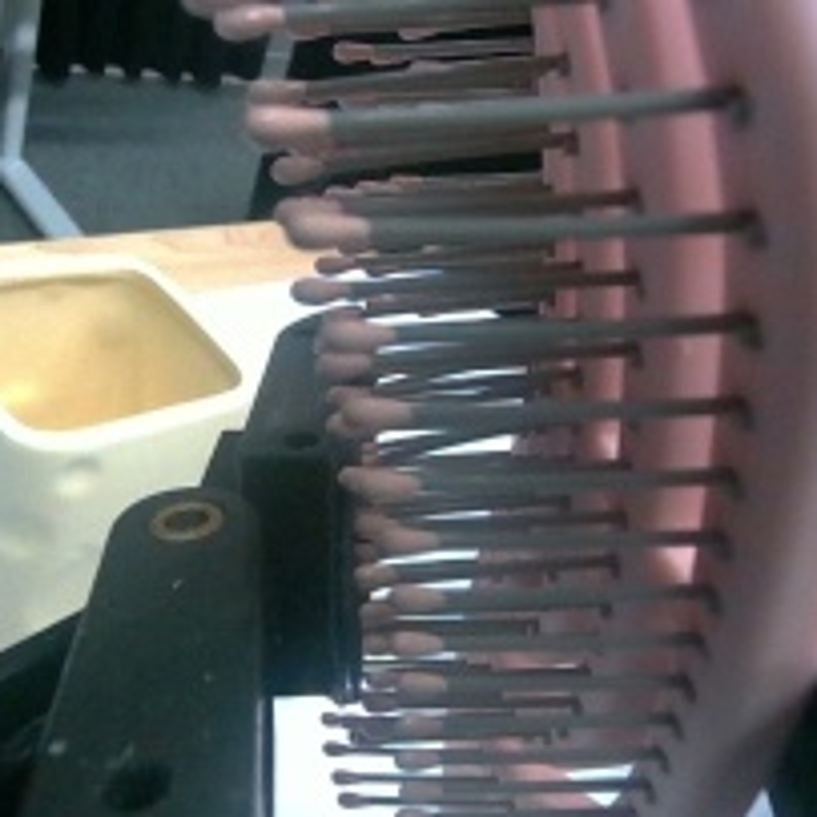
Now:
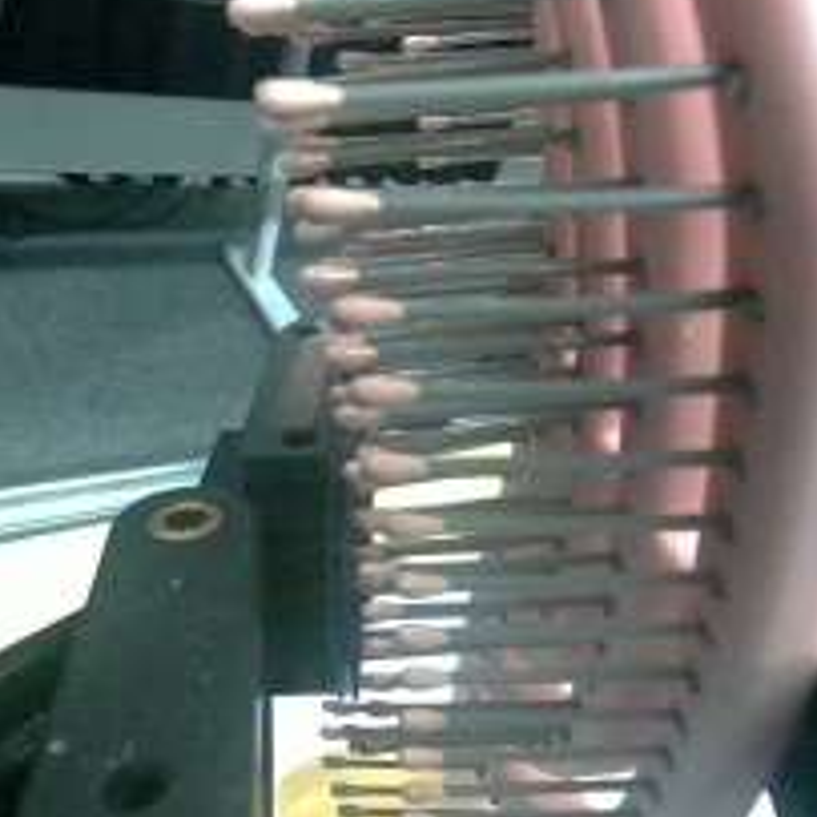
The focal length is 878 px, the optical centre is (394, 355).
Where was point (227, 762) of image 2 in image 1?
on the gripper
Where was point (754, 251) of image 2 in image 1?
on the gripper
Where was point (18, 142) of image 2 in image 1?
out of view
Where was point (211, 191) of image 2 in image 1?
out of view
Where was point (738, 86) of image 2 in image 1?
on the gripper
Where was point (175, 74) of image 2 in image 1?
out of view
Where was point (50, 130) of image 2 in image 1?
out of view
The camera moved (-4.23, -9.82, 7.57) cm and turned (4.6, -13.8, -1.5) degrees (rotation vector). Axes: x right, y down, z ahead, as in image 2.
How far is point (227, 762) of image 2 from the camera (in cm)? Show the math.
Match in image 1: it moves with the camera, so can't triangulate
Estimated depth ≈ 5.1 cm
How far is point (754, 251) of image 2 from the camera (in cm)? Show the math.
Match in image 1: it moves with the camera, so can't triangulate
Estimated depth ≈ 5.3 cm
